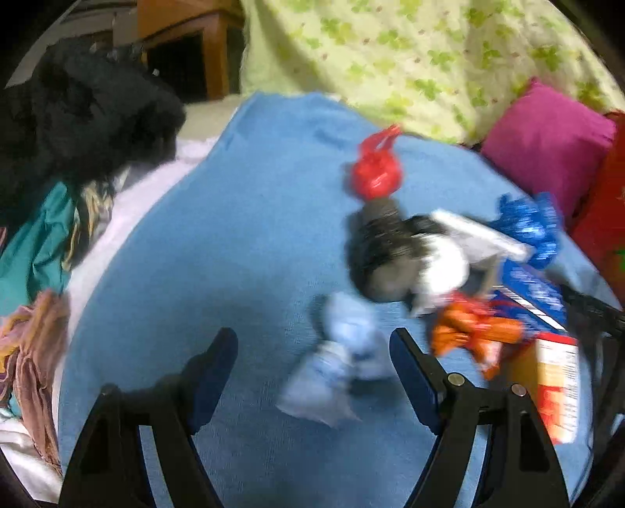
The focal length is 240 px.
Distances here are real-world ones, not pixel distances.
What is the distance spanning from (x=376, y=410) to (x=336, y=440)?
1.20 inches

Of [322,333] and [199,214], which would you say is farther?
[199,214]

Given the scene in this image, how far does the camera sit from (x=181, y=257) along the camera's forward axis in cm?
20.8

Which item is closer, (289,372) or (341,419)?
(341,419)

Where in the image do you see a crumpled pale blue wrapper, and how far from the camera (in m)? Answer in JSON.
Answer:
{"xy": [335, 367], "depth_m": 0.130}

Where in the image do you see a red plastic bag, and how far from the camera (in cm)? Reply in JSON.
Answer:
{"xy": [374, 167], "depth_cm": 25.7}

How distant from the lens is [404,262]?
0.16m

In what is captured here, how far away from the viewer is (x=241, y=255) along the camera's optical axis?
211 mm

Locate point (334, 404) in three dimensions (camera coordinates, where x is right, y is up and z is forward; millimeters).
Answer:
(14, -83, 129)

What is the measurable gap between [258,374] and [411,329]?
11.4 centimetres

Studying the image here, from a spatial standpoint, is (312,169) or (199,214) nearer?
(199,214)

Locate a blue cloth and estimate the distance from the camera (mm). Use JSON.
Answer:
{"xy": [234, 234], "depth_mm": 231}

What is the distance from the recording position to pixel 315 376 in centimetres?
13.5

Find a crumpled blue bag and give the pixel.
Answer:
(527, 226)

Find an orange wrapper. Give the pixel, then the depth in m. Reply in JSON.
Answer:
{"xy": [468, 332], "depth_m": 0.140}

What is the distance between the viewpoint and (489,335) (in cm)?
13.3

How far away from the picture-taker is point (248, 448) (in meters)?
0.11

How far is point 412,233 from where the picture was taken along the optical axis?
7.04 inches

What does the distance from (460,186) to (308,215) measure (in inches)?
10.65

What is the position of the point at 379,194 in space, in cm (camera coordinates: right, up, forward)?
(7.7, 8.5, 25.8)

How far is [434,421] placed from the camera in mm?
61

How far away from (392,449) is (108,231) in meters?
0.42

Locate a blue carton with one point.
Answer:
[535, 293]
